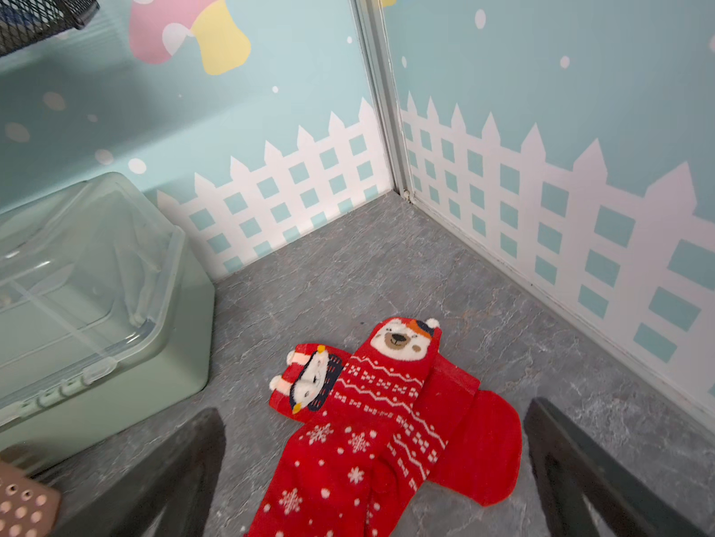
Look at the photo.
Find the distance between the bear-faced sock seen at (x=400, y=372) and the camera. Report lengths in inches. Estimated at 11.8 in.
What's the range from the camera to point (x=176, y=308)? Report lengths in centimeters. I'd estimate 36.3 cm.
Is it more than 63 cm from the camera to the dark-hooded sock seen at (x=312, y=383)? no
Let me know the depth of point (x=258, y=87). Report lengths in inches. Close to 18.8 in.
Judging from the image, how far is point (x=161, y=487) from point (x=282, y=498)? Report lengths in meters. I'd say 0.209 m.
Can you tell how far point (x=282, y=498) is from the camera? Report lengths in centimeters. Around 24.3 cm.
